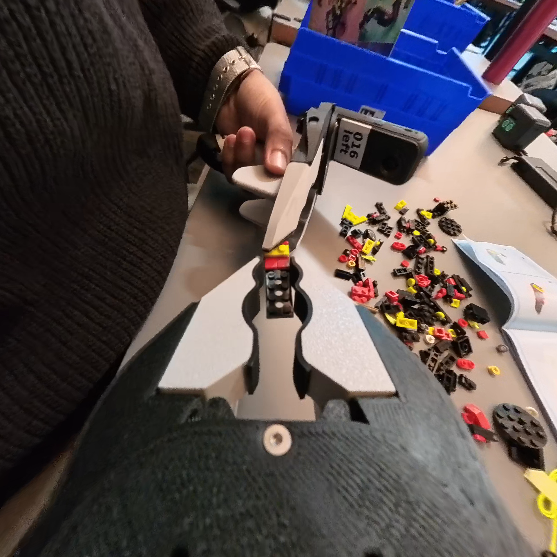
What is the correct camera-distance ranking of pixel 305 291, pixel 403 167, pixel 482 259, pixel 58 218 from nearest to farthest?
pixel 305 291, pixel 58 218, pixel 403 167, pixel 482 259

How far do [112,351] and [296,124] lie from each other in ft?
1.326

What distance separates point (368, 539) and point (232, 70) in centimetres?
28.4

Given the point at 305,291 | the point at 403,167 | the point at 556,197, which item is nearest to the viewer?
the point at 305,291

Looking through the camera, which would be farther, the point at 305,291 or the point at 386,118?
the point at 386,118

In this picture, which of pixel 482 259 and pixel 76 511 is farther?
pixel 482 259

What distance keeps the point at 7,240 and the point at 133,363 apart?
0.098m

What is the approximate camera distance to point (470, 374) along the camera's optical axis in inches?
8.26

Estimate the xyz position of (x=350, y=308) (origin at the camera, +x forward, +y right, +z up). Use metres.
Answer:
(0.093, 0.028, -0.012)

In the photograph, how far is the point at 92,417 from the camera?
0.057 metres

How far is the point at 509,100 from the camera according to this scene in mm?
619

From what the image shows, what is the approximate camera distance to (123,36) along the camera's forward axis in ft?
0.437

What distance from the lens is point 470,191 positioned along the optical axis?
38.4cm

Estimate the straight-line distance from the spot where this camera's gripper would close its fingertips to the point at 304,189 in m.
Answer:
0.051

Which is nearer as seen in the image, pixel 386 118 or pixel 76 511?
pixel 76 511

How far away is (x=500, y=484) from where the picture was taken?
0.169 m

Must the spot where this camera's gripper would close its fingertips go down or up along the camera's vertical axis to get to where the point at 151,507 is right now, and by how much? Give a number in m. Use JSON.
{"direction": "down", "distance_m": 0.055}

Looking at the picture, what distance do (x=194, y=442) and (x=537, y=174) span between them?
2.162ft

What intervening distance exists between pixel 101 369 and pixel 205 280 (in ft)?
0.307

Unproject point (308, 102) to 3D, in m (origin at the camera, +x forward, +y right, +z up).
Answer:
(0.373, 0.048, 0.281)

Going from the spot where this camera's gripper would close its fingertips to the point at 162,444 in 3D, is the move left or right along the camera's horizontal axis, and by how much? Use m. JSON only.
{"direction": "left", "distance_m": 0.024}

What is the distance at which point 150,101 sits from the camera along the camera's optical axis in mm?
165

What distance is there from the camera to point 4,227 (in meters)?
0.103

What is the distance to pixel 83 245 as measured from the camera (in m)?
0.142

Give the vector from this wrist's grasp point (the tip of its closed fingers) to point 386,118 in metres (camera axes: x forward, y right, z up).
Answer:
(0.221, 0.173, 0.241)

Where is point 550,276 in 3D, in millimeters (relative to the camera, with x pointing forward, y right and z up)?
(277, 323, 2)

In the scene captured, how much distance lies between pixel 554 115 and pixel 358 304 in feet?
10.100
